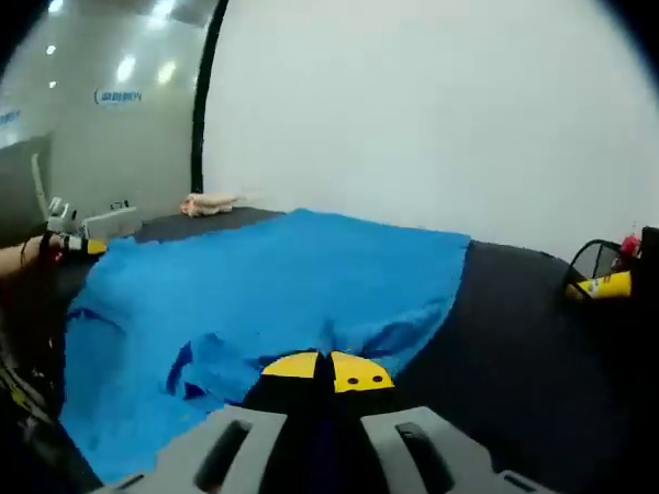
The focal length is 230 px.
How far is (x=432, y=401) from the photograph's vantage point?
0.113 metres

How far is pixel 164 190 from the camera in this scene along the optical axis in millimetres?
857

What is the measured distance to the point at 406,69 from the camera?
1.448 ft

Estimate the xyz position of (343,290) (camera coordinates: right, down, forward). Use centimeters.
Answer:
(1.5, 4.9, 25.8)

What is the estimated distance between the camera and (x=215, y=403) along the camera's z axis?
0.346 ft

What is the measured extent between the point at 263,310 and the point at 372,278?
141mm

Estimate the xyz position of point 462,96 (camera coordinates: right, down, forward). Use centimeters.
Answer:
(31.8, -35.8, 39.7)

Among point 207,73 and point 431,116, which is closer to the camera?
point 431,116

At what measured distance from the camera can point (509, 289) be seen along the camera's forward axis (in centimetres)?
24.4

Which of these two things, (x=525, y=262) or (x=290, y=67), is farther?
(x=290, y=67)

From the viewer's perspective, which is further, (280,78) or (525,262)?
(280,78)

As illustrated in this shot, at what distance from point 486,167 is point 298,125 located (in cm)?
54.8

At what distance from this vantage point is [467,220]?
48.5cm

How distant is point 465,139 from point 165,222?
0.887 m

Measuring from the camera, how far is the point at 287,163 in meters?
0.710

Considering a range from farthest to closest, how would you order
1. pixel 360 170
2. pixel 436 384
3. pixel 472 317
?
pixel 360 170, pixel 472 317, pixel 436 384

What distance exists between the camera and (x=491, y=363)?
0.134 meters

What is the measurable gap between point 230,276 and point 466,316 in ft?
0.914

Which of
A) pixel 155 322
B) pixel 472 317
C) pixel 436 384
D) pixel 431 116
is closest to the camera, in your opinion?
pixel 436 384

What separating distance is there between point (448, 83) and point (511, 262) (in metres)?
0.433

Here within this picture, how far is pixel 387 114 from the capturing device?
0.511 m

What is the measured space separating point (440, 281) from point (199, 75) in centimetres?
130.8

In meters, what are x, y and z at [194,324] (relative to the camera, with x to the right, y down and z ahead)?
(-0.122, 0.071, 0.178)
